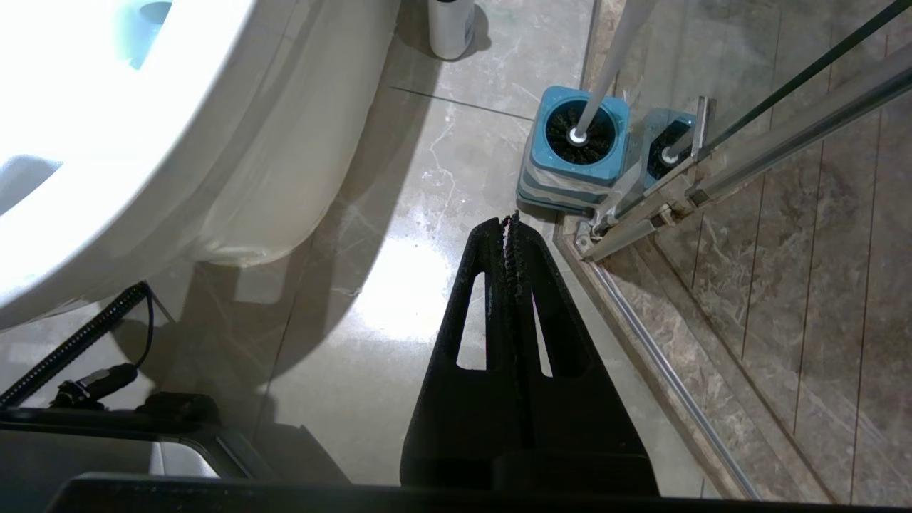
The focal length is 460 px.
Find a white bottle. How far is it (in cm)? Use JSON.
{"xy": [444, 20], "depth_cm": 61.8}
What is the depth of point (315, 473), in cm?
60.6
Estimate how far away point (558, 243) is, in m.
0.655
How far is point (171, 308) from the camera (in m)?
0.645
